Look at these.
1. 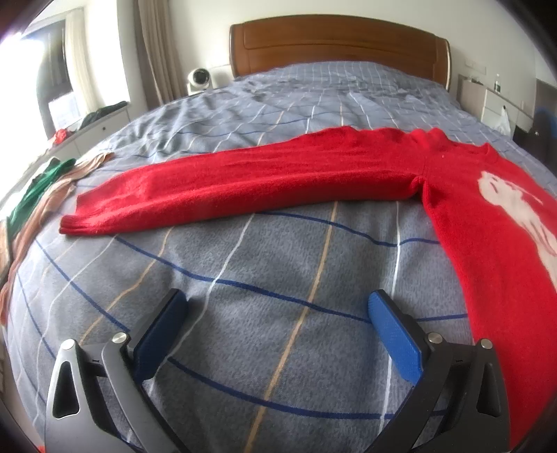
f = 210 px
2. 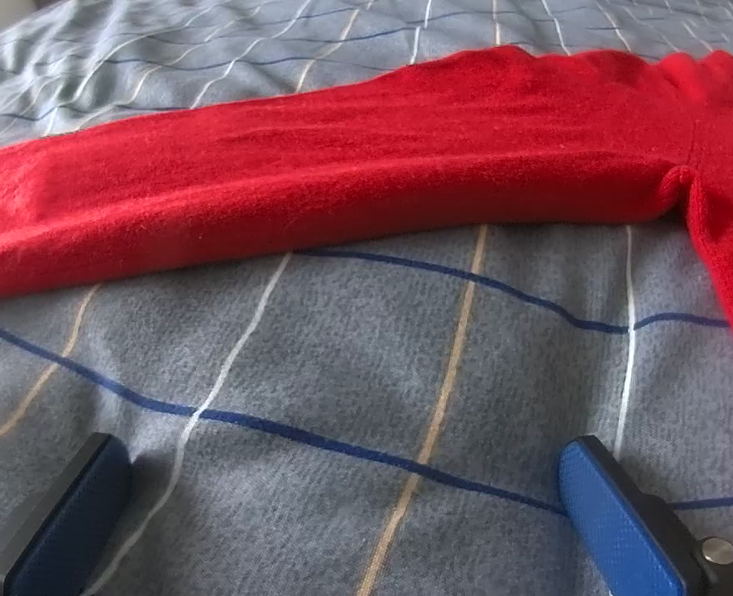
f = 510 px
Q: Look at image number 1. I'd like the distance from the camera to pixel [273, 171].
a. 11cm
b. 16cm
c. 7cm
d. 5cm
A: b
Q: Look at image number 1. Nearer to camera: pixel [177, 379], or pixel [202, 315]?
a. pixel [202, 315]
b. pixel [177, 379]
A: b
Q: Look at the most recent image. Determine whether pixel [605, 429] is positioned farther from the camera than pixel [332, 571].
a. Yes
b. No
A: a
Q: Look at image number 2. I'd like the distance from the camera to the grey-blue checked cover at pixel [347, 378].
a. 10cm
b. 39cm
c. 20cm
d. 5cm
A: a
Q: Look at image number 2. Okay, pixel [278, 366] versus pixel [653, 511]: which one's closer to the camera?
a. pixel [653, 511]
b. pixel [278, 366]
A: a
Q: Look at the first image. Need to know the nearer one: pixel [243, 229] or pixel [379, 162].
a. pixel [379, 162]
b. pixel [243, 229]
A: b
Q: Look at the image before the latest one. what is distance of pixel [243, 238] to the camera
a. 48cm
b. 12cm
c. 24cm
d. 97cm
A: b
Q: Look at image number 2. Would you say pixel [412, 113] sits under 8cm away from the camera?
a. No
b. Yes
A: a
